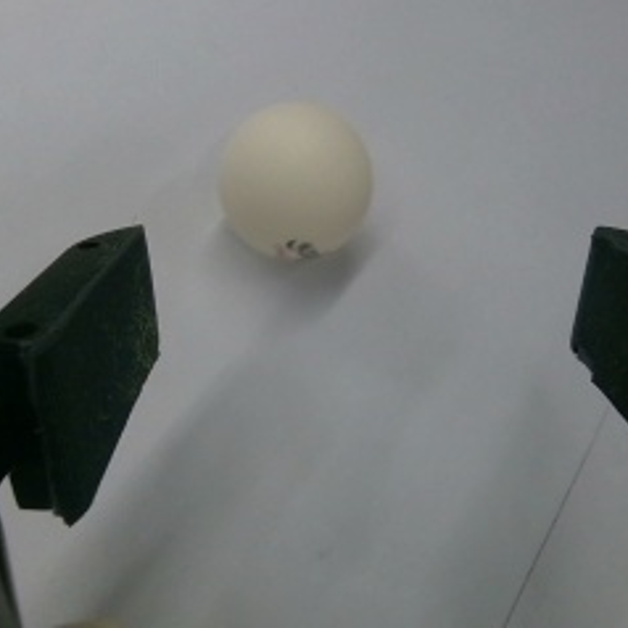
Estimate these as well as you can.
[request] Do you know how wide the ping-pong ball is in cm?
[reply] 3.7
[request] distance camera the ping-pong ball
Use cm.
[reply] 13.1
